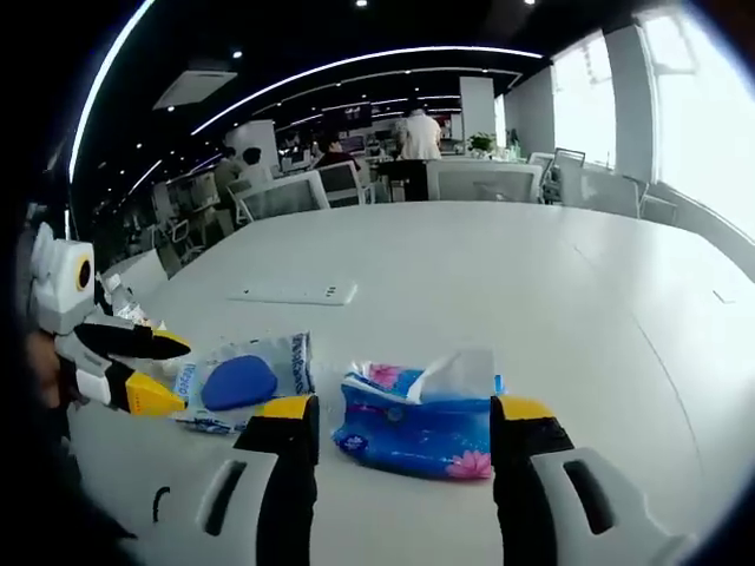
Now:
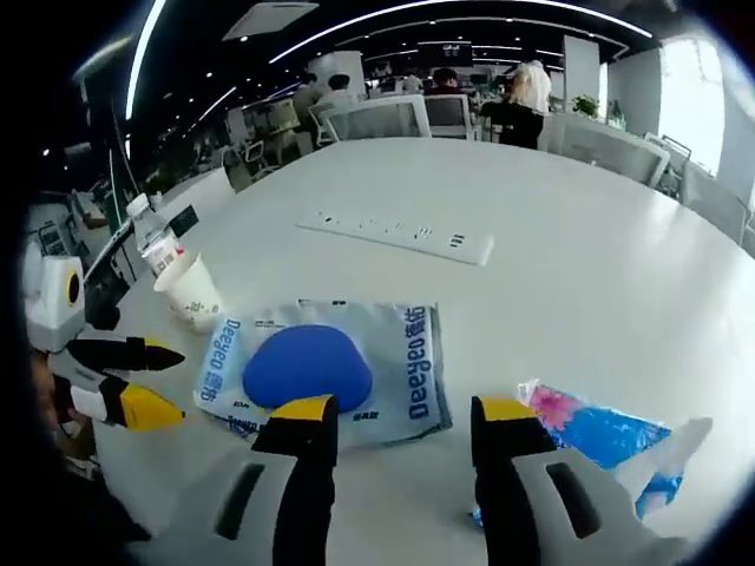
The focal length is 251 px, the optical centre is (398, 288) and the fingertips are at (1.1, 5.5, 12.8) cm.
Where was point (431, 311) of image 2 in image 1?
[306, 335]
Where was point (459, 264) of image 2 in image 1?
[331, 307]
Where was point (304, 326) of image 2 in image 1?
[236, 358]
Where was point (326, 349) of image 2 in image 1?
[250, 368]
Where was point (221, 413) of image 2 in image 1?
[190, 418]
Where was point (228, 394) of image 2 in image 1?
[193, 407]
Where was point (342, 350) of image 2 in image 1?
[259, 367]
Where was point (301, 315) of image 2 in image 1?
[233, 352]
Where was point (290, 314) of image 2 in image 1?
[227, 353]
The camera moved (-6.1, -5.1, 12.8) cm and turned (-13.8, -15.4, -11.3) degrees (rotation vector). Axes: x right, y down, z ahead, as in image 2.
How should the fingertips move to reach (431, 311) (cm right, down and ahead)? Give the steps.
Match in image 1: (306, 335)
Lens distortion: too large to triangulate
Estimated depth ≈ 20.7 cm
Right of the camera = (x - centre x) * depth / focal length = (431 - 398) * 20.7 / 251 = 2.7 cm
Down from the camera = (y - centre y) * depth / focal length = (311 - 288) * 20.7 / 251 = 1.9 cm
From the fingertips = (right, down, depth) - fingertips = (2.7, 1.9, 20.7) - (1.1, 5.5, 12.8) = (1.6, -3.6, 7.9) cm
Would the fingertips close on that exact spot? no
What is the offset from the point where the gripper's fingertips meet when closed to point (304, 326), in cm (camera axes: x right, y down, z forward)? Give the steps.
Match in image 1: (236, 358)
Lens distortion: too large to triangulate
Estimated depth ≈ 21.1 cm
Right of the camera ≈ -8.3 cm
Down from the camera ≈ 3.4 cm
From the fingertips = (right, down, depth) - fingertips = (-8.3, 3.4, 21.1) - (1.1, 5.5, 12.8) = (-9.4, -2.1, 8.3) cm
Would the fingertips close on that exact spot? no
